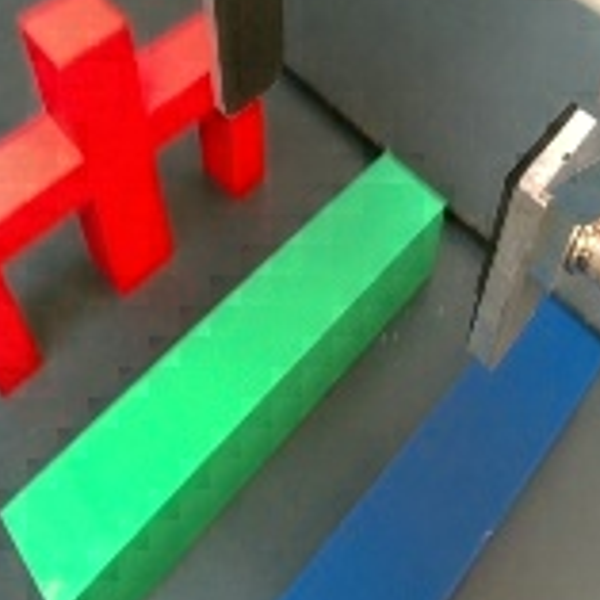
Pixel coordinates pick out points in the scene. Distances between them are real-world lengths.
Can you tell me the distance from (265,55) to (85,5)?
0.11 m

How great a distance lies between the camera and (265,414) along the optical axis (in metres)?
0.23

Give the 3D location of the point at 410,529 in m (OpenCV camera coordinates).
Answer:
(0.037, 0.058, 0.199)

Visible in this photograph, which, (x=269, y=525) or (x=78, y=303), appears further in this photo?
(x=78, y=303)

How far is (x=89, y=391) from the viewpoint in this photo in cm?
26.8

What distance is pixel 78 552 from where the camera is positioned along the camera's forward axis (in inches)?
7.75

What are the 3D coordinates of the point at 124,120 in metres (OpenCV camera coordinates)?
(-0.072, -0.055, 0.247)

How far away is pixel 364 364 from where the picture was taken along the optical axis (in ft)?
0.90

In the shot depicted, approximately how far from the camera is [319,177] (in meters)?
0.33

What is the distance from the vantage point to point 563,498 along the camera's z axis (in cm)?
24.4

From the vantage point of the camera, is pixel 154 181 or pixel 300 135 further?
pixel 300 135

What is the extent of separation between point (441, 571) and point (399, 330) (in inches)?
4.22

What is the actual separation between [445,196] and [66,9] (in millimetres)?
191

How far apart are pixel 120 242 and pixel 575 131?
21.1 cm

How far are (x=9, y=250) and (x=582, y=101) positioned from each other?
0.26 metres

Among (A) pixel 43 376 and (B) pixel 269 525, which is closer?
(B) pixel 269 525

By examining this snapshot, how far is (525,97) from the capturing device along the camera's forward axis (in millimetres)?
296

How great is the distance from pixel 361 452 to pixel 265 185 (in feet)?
0.43

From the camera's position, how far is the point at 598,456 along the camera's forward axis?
253mm

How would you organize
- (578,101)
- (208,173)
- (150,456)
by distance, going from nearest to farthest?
(150,456), (578,101), (208,173)

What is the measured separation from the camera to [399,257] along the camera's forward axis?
26.2cm

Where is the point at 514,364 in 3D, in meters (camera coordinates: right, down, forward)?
(0.084, 0.019, 0.230)

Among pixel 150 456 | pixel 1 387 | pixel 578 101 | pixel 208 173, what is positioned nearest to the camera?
pixel 150 456
